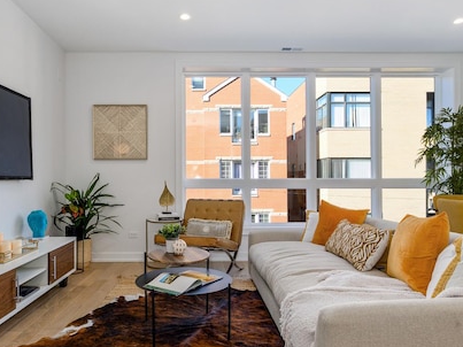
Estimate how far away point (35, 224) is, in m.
3.48
